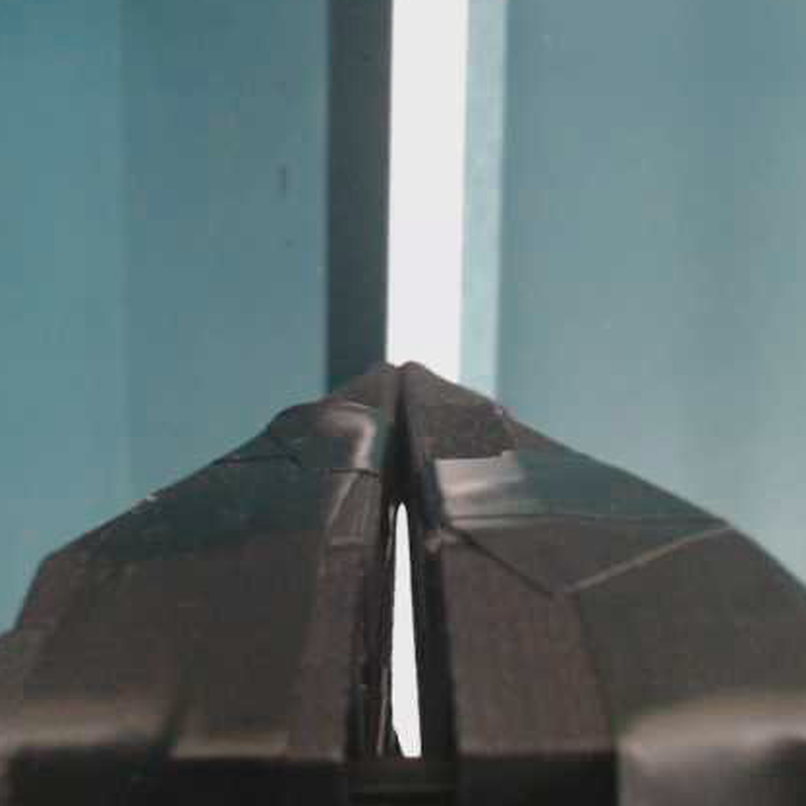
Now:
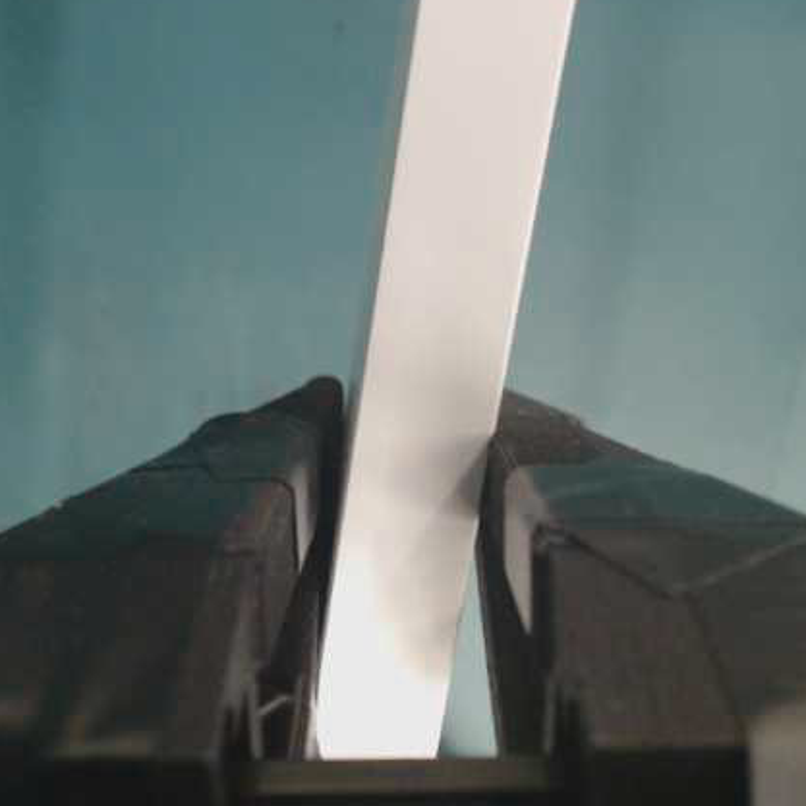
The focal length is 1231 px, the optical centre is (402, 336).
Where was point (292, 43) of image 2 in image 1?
[194, 129]
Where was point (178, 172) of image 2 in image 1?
[55, 345]
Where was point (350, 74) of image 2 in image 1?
[287, 160]
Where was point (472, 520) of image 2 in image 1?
moved
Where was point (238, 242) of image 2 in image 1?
[158, 435]
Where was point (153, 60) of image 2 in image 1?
out of view
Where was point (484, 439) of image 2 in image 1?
moved
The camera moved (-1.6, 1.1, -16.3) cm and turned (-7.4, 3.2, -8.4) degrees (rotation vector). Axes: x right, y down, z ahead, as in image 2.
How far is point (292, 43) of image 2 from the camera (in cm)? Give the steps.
Match in image 1: (194, 129)
Lens distortion: small
With the camera's turn undone = (194, 129) rotated by (7.4, -3.2, 8.4) degrees = (161, -77)
Disparity in x = 161 - 292 = -131 px
Pixels from centre = 161 - 402 = -241 px
Depth = (focal length * move right - pixels from centre * move ahead) / disparity = (1231 * (-1.6) - (-241) * (-16.3)) / (-131) = (-1969.6 - 3928.3) / (-131) = -5897.9 / (-131) = 45.0 cm
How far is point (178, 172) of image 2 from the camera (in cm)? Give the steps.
Match in image 1: (55, 345)
Lens distortion: small
With the camera's turn undone = (55, 345) rotated by (7.4, -3.2, 8.4) degrees = (-10, 127)
Disparity in x = -10 - 178 = -188 px
Pixels from centre = -10 - 402 = -412 px
Depth = (focal length * move right - pixels from centre * move ahead) / disparity = (1231 * (-1.6) - (-412) * (-16.3)) / (-188) = (-1969.6 - 6715.6) / (-188) = -8685.2 / (-188) = 46.2 cm
